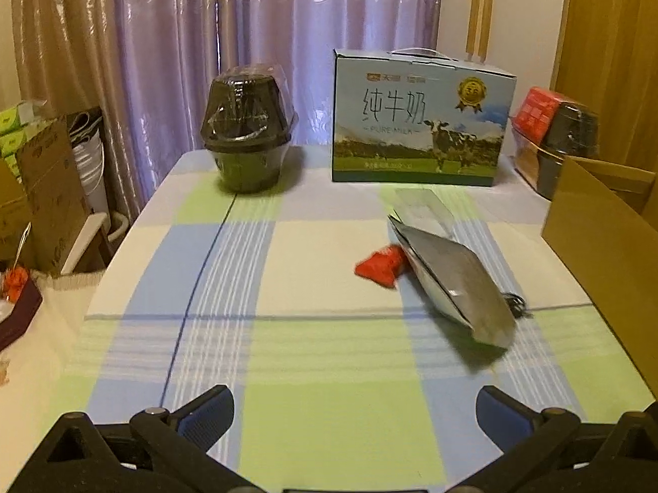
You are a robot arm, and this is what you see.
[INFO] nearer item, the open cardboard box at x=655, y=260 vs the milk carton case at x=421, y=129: The open cardboard box.
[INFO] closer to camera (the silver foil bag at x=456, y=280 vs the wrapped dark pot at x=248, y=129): The silver foil bag.
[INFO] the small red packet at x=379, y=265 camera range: 15.4 inches.
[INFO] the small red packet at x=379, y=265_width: 1.5 inches.
